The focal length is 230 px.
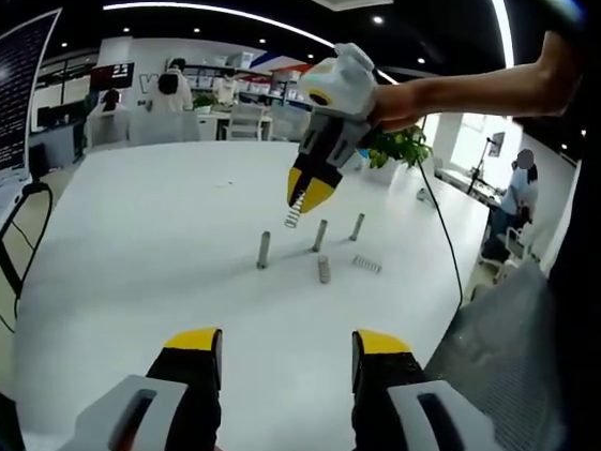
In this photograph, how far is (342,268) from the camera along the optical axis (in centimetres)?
36.4

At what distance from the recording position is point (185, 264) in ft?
0.96

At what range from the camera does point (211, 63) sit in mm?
4029

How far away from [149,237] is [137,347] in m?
0.21

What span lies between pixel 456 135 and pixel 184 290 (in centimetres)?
610.0

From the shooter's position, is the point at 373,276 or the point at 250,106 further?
the point at 250,106

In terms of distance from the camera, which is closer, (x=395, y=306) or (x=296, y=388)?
(x=296, y=388)

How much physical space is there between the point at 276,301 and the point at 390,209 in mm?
526

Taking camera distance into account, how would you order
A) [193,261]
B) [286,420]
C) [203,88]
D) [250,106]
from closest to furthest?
[286,420]
[193,261]
[250,106]
[203,88]

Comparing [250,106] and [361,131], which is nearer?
[361,131]

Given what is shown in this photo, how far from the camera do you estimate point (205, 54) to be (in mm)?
3845

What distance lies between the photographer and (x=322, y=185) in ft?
0.83

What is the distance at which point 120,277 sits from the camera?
23.0 cm

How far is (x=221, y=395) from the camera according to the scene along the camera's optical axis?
0.15m

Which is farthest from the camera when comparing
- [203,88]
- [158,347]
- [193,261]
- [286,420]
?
[203,88]

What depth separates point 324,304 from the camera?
11.30 inches

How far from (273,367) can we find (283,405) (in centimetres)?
4.3

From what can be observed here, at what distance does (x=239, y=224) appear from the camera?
41.5 centimetres

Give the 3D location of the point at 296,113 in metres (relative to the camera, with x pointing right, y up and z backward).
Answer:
(-0.052, 1.690, -3.110)

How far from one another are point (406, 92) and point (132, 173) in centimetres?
71.3

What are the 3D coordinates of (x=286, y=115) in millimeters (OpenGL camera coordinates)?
(-186, 1564, -2940)

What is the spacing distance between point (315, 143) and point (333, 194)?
0.41 m

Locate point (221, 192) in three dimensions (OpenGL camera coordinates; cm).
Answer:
(-19.2, 8.1, -52.4)
